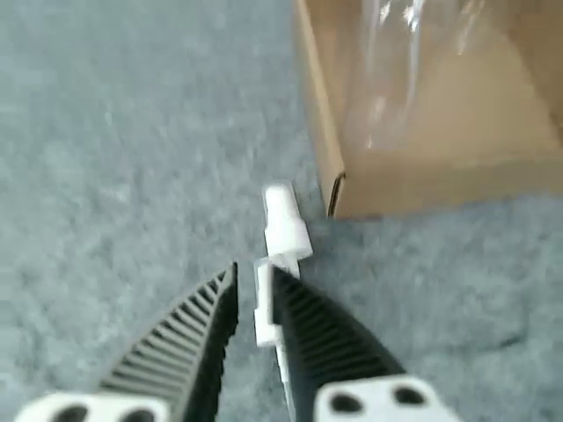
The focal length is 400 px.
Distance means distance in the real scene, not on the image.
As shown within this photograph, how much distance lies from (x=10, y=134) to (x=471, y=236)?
10.58 inches

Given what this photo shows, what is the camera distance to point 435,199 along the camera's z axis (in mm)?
189

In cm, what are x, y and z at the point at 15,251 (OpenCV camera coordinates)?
(-14.2, 1.9, 21.3)

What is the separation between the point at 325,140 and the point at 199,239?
8.4 centimetres

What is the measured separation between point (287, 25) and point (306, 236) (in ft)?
0.493

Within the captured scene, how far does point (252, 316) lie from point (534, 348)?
0.421 ft

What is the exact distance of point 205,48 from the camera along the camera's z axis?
0.254 meters

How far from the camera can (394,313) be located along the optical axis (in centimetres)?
18.7

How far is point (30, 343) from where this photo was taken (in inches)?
7.71

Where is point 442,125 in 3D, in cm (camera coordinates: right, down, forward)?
(9.0, -5.0, 22.2)

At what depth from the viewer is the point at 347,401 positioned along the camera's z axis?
74 millimetres

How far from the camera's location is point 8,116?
24.7cm

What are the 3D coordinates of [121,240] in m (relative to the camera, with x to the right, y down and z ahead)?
(-0.084, 0.013, 0.210)

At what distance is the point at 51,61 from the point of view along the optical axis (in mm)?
261

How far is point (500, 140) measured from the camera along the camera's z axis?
0.709ft

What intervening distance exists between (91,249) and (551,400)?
0.229 m

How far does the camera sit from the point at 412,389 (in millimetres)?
75

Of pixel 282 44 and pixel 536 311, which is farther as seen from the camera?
pixel 282 44

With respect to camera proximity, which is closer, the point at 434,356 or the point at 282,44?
the point at 434,356

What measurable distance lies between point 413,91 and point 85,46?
0.698 feet
